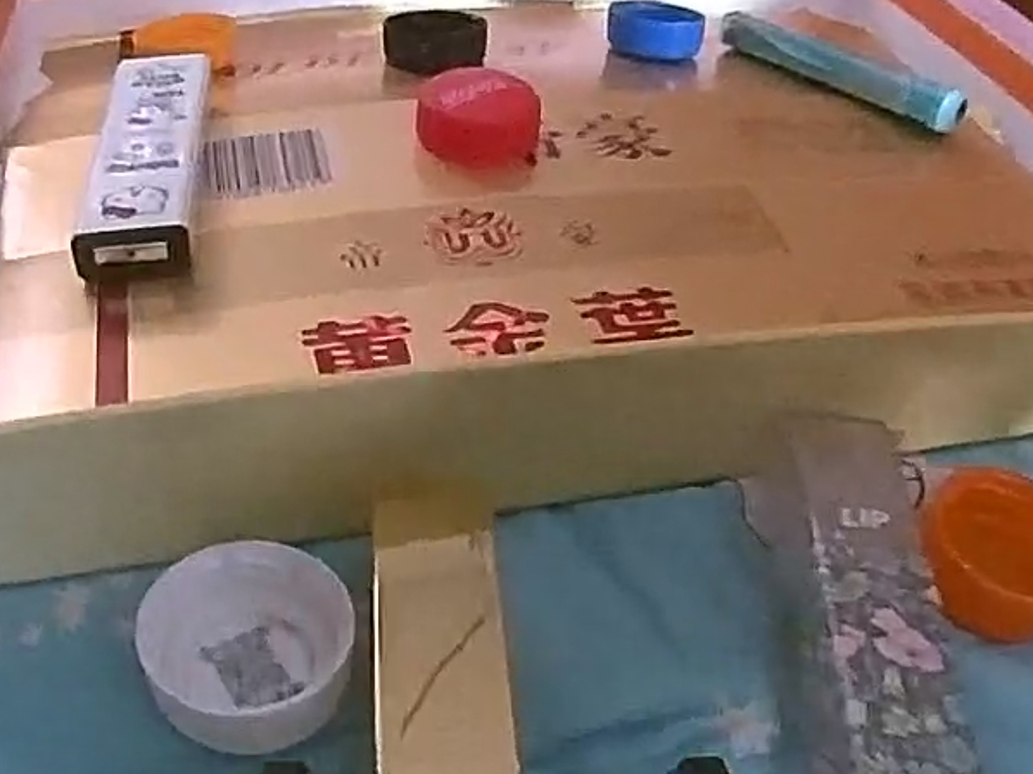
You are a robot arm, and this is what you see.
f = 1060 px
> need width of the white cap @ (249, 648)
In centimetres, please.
My estimate is 3.1 centimetres.
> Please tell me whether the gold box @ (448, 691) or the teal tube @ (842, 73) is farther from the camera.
I think the teal tube.
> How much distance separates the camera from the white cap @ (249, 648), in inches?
5.5 inches.
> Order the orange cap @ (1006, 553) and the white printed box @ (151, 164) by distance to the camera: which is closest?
The orange cap is closer.
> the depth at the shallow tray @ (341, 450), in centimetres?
Close to 15.2 centimetres.
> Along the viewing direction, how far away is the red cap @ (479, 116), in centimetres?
The camera is 23.4 centimetres from the red cap @ (479, 116).
